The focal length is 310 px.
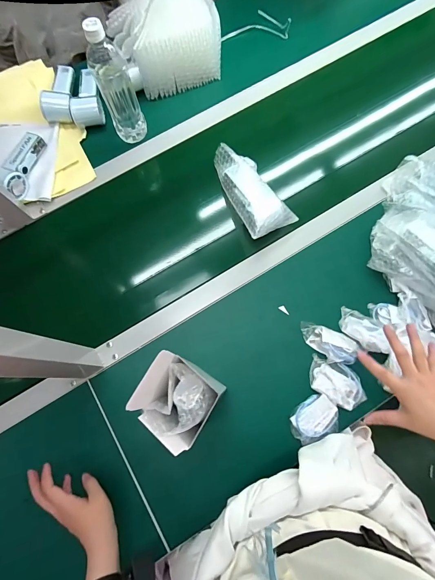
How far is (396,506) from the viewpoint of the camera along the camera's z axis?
0.356 metres

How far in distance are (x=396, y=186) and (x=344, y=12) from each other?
0.576m

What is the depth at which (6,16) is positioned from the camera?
1.155m

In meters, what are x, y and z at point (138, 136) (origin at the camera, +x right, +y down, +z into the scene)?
(-0.172, -0.335, 0.681)

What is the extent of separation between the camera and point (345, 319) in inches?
21.96

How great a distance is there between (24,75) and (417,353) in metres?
0.953

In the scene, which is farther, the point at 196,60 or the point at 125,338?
the point at 196,60

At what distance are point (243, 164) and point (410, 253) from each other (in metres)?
0.339

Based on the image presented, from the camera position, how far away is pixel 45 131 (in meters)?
0.683

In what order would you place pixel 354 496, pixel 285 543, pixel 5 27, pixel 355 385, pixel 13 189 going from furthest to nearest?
pixel 5 27 → pixel 13 189 → pixel 355 385 → pixel 354 496 → pixel 285 543

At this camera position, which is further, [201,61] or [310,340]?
[201,61]

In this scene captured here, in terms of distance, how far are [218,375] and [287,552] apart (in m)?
0.300

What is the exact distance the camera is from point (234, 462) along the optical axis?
0.536 metres

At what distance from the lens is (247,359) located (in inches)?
23.03

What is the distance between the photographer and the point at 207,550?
1.217 ft

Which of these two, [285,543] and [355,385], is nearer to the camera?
[285,543]

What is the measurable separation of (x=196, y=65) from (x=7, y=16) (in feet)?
3.360

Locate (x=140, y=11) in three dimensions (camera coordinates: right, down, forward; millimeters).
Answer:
(-153, -553, 619)

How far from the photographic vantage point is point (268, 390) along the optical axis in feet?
1.851

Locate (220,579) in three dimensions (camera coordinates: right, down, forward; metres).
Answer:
(0.003, 0.328, 0.354)

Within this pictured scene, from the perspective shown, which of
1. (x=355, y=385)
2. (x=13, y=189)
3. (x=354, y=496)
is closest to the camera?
(x=354, y=496)

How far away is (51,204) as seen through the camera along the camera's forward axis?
2.130 ft

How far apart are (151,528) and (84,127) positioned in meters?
0.779
